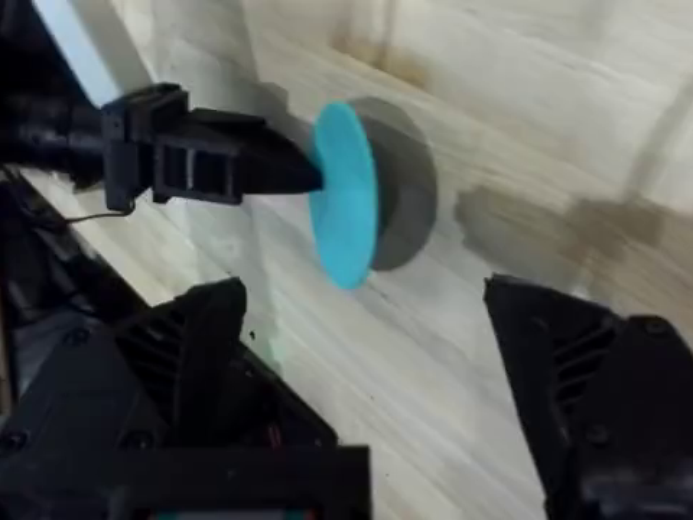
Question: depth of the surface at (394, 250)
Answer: 0.349 meters

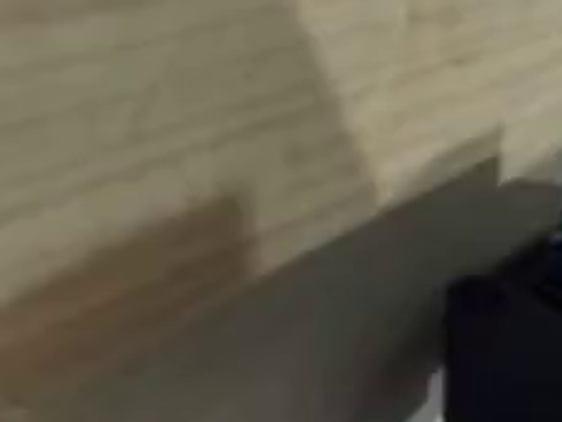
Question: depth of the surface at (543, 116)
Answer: 0.161 meters

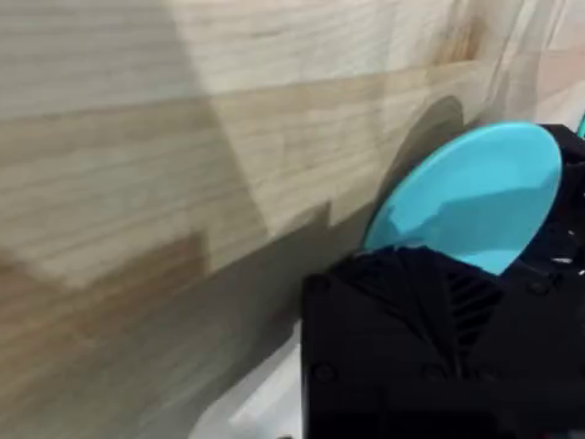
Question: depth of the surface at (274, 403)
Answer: 0.192 meters

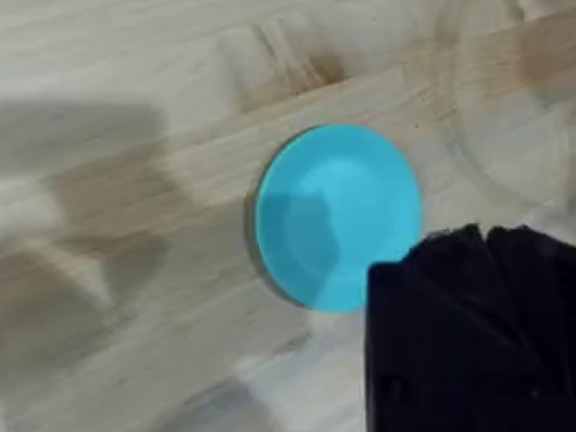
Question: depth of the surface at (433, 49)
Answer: 0.377 meters

